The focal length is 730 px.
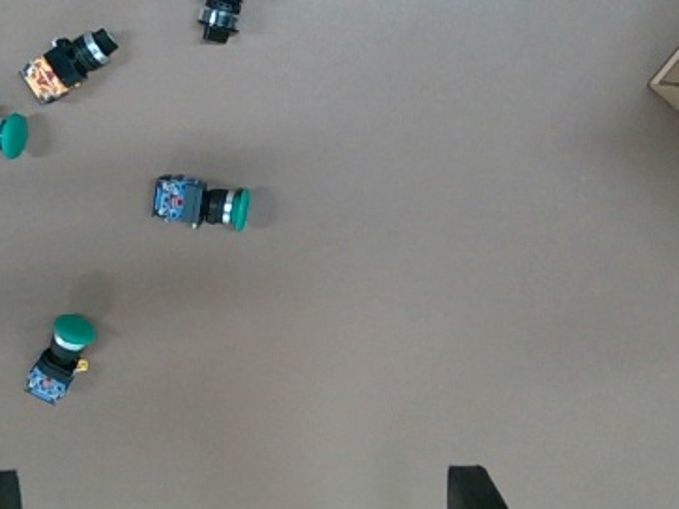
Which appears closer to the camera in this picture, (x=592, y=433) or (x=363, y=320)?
(x=363, y=320)

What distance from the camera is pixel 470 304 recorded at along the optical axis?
67.2cm

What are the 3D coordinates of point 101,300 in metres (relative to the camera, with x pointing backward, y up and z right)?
(-0.649, -0.042, -0.217)

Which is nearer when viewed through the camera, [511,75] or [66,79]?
[66,79]

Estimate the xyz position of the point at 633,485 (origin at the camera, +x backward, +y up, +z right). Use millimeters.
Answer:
(-739, -225, 285)

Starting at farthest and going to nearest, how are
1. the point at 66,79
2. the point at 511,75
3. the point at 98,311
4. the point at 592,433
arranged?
the point at 592,433 → the point at 98,311 → the point at 511,75 → the point at 66,79

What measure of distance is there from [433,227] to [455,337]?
0.108 m

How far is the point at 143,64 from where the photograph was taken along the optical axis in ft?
1.928

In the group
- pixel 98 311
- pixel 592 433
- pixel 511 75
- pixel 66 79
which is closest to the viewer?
pixel 66 79

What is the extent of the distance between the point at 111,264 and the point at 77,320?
0.192ft

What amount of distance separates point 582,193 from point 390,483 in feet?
1.084

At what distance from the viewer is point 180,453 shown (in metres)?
0.701

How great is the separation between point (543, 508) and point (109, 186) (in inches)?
20.49

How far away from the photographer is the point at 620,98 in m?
0.623

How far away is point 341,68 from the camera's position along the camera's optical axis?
600 millimetres

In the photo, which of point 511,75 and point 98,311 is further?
point 98,311

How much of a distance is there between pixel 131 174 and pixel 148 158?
2.1 cm

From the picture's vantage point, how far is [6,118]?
0.571 m

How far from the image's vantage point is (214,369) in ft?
2.219

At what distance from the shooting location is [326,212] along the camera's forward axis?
637mm

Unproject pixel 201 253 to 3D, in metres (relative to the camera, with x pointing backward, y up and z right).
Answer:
(-0.641, 0.001, -0.124)

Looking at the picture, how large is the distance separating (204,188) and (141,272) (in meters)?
0.103

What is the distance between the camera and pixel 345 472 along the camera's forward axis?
71.7 centimetres
